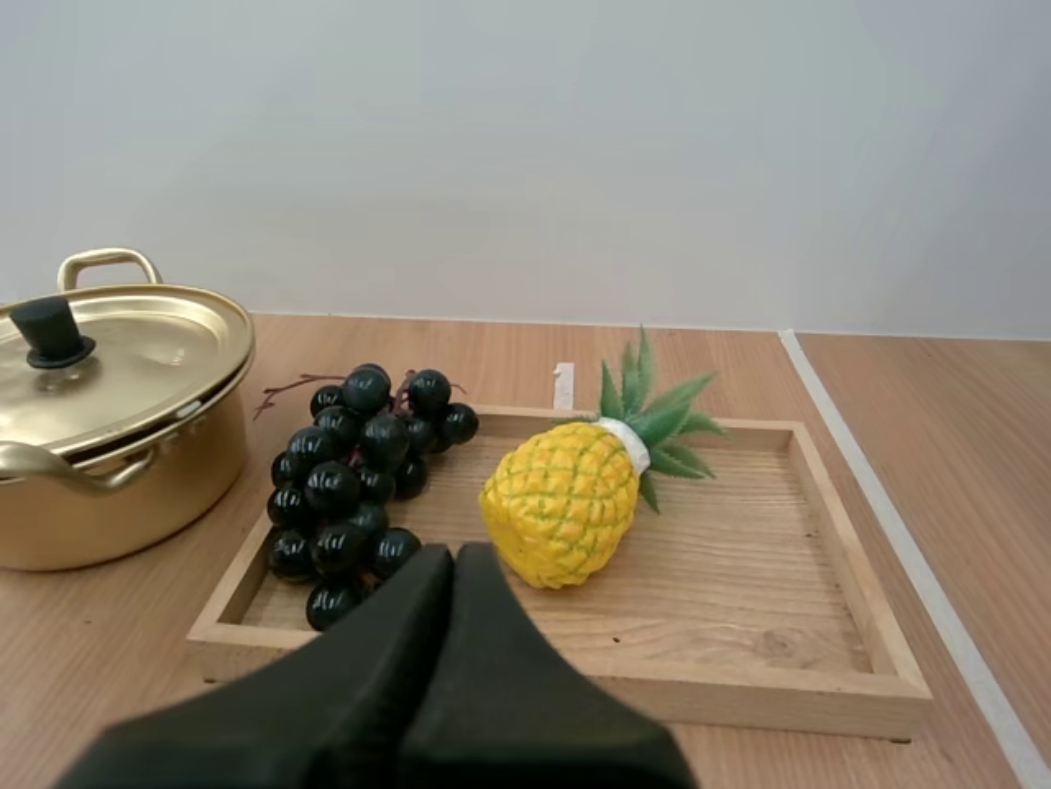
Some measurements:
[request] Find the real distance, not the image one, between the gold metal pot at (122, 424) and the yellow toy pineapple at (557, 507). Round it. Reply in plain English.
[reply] Looks like 18 centimeters.
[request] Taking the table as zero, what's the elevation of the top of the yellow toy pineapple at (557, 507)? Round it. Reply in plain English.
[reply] Its top is 7 centimeters up.
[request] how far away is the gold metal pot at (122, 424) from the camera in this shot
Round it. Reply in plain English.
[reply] 25 centimeters from the camera.
